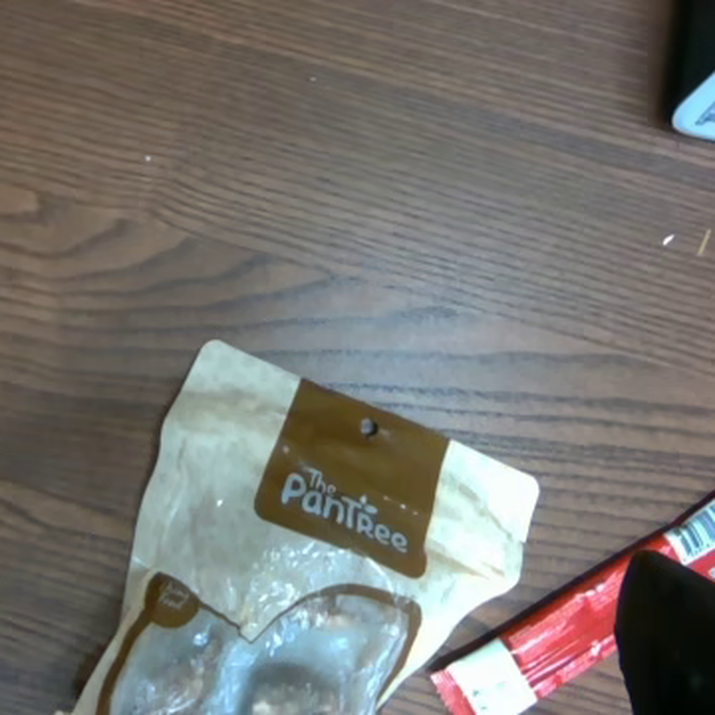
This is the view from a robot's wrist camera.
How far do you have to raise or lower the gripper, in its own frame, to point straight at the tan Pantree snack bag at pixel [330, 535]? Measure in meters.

It's 0.095 meters down.

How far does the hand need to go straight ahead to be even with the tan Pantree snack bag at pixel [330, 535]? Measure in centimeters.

About 12.0 centimeters.

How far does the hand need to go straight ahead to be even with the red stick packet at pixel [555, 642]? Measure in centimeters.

About 11.7 centimeters.

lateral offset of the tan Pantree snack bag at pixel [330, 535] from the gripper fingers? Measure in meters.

About 0.024 meters right.

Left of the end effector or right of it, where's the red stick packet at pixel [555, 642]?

Looks like right.

